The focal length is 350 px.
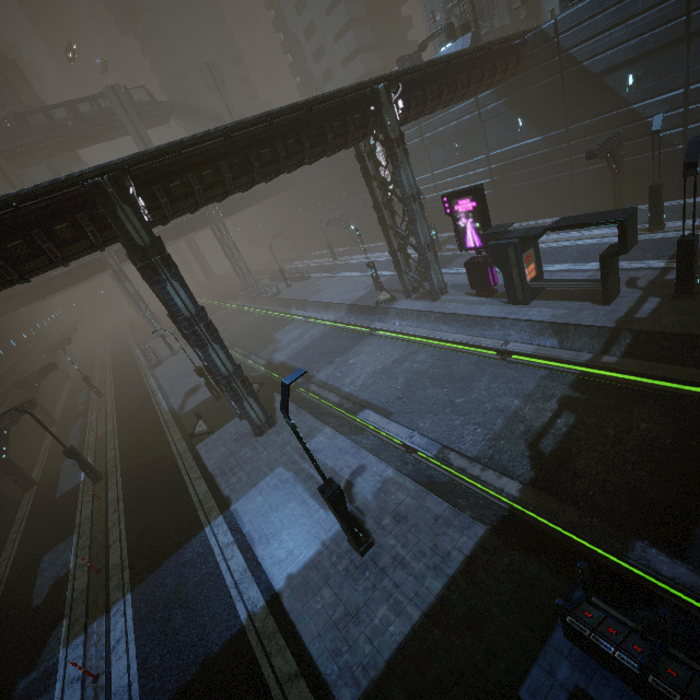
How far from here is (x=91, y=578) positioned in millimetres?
13180

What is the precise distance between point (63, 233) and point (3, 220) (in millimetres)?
1400

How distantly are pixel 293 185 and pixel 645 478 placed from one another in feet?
175

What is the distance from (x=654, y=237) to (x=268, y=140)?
66.3 ft

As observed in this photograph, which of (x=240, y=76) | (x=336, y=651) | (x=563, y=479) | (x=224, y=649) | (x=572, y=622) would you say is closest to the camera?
(x=572, y=622)

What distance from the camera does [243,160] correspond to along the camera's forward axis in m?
14.2

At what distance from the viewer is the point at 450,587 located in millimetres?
8273

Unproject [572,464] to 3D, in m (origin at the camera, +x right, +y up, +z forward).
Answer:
(6.92, -3.55, 10.88)

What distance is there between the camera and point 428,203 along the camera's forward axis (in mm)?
35562

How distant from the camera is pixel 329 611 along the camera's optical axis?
886 centimetres

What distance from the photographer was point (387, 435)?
14.9 metres

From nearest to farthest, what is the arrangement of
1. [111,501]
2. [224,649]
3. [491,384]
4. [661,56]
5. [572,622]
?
[572,622], [224,649], [491,384], [111,501], [661,56]

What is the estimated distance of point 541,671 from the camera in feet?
21.4

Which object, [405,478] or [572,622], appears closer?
[572,622]

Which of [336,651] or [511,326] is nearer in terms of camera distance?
[336,651]

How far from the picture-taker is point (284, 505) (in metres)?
12.5

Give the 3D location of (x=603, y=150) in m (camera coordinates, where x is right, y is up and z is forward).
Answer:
(14.91, 11.75, 20.61)

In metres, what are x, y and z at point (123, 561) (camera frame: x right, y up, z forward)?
(-8.63, -8.05, 13.30)

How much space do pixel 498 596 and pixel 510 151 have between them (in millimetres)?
29738

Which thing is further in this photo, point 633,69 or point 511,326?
point 633,69

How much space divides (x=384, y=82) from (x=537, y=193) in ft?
52.5

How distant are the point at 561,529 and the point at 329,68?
2578 inches

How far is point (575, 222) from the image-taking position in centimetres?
1440
